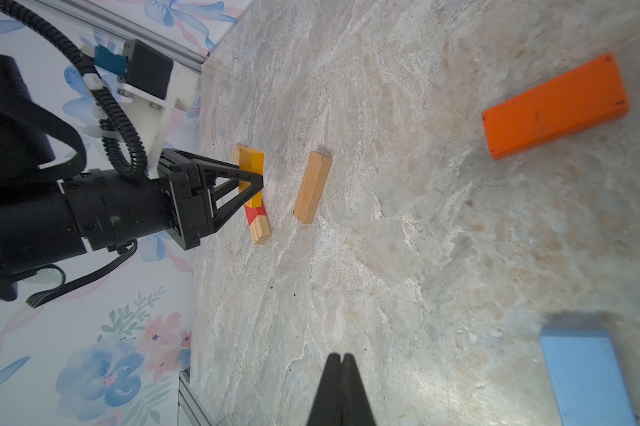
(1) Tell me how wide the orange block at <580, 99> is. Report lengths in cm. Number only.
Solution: 3.1
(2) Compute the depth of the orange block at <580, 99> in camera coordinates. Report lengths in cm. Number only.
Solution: 13.6
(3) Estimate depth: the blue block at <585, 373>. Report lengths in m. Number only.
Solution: 0.131
